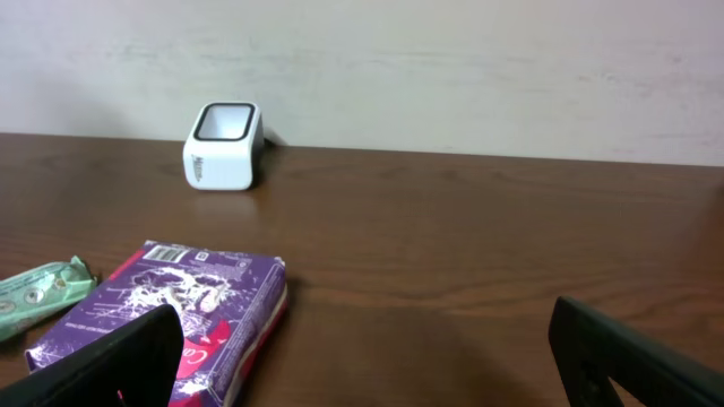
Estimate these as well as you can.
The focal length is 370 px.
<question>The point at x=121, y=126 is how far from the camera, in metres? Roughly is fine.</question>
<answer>Maybe 0.63m.</answer>
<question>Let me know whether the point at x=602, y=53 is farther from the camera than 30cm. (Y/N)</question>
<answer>Y</answer>
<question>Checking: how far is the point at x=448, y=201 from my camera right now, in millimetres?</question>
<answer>Estimated at 469mm.</answer>
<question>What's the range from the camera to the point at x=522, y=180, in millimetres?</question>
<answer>Looks like 521mm.</answer>
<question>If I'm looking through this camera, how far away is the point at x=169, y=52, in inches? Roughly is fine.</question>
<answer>Around 22in.</answer>
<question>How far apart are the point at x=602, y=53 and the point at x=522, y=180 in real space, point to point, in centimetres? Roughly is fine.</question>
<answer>Just about 21cm.</answer>
